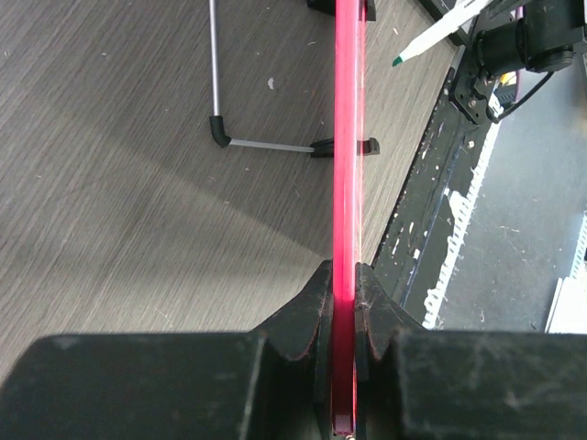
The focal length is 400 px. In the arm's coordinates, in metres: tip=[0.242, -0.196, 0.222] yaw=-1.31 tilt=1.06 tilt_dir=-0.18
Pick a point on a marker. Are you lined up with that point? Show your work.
Marker: pixel (453, 17)
Going straight down, the gripper lands at: (187, 251)
Error right in the picture ≈ 0.076 m
Error up in the picture ≈ 0.125 m
Picture right, in the arm's axes = (cos(yaw), sin(yaw)) = (cos(-1.31), sin(-1.31)) = (0.258, -0.966)
Picture up, in the arm's axes = (-sin(yaw), cos(yaw)) = (0.966, 0.258)
Move = error right × picture right + error up × picture up = 0.076 × (0.258, -0.966) + 0.125 × (0.966, 0.258) = (0.140, -0.041) m
Goal = tip + move = (0.242, -0.196) + (0.140, -0.041) = (0.382, -0.237) m
Distance to move = √(0.140² + (-0.041)²) = 0.146 m
Lined up (within 0.02 m)? 0.146 ≥ 0.02, so no
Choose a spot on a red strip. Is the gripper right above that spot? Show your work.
Red strip: pixel (350, 17)
Going straight down, the gripper lands at: (187, 251)
Error right in the picture ≈ -0.027 m (measured in the arm's xy plane; from this camera angle, the point appears right of the landing spot)
Error up in the picture ≈ 0.069 m
Picture right, in the arm's axes = (cos(yaw), sin(yaw)) = (cos(-1.31), sin(-1.31)) = (0.258, -0.966)
Picture up, in the arm's axes = (-sin(yaw), cos(yaw)) = (0.966, 0.258)
Move = error right × picture right + error up × picture up = -0.027 × (0.258, -0.966) + 0.069 × (0.966, 0.258) = (0.060, 0.044) m
Goal = tip + move = (0.242, -0.196) + (0.060, 0.044) = (0.302, -0.152) m
Distance to move = √(0.060² + 0.044²) = 0.074 m
Lined up (within 0.02 m)? 0.074 ≥ 0.02, so no
